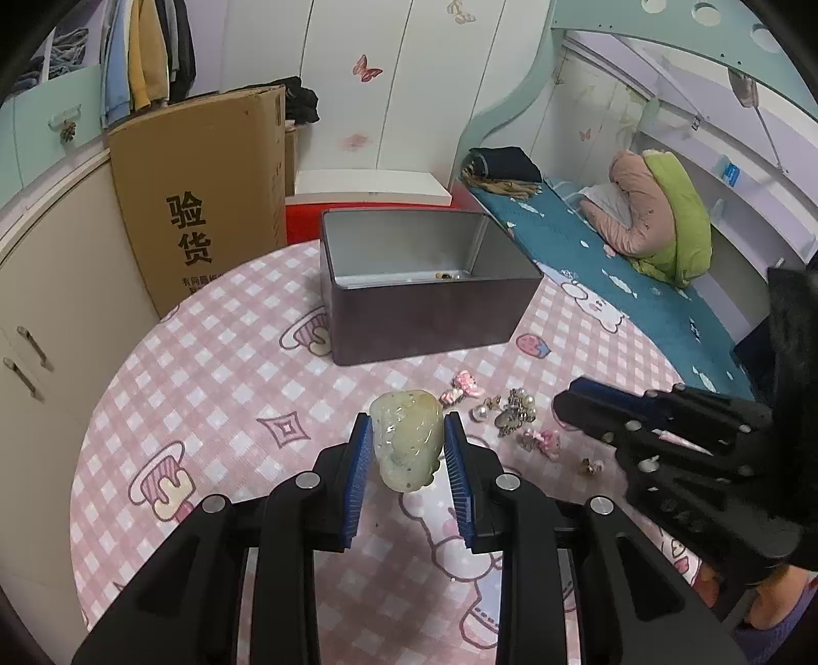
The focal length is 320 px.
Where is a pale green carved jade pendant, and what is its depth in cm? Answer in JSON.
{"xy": [408, 439], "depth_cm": 11.8}
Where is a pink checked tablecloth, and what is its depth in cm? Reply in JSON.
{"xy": [205, 389], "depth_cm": 17.8}
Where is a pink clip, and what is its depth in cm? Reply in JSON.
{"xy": [545, 441], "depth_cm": 19.7}
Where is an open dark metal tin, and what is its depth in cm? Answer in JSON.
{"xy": [425, 292], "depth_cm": 18.0}
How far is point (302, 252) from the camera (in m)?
0.289
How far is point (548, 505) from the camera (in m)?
0.068
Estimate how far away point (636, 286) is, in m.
1.004
